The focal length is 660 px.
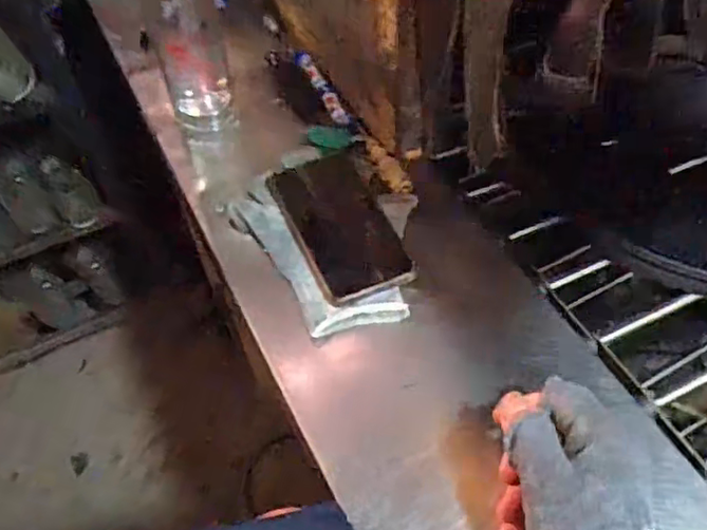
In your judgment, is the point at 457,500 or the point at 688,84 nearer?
the point at 457,500

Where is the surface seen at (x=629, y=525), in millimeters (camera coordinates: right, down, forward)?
(144, 136, 340)

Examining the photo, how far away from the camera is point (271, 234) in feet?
1.868

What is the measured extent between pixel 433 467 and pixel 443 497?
2.1 centimetres

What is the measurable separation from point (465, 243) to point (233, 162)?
25.0 cm

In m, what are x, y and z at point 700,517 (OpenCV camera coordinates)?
(0.221, 0.162, 0.414)

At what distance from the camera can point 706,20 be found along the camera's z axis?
577mm

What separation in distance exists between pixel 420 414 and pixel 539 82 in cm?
31.6

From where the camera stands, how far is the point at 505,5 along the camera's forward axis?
54.4cm

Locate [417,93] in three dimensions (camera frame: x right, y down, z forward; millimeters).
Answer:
(55, -146, 562)

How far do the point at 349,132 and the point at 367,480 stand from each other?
0.345 m

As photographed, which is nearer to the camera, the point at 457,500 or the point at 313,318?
the point at 457,500

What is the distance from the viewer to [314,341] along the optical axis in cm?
50.1

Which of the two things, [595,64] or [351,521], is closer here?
[351,521]

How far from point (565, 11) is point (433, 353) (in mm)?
319

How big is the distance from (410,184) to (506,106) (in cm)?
11.0

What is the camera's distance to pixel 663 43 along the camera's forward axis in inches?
23.19

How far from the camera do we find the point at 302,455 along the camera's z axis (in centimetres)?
44.8

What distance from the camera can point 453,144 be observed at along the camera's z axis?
0.595 m

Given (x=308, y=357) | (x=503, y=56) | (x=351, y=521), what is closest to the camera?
(x=351, y=521)

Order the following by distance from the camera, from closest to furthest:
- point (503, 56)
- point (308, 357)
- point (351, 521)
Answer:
point (351, 521) < point (308, 357) < point (503, 56)

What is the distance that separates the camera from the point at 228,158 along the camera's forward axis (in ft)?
2.164

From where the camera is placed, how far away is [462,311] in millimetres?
522
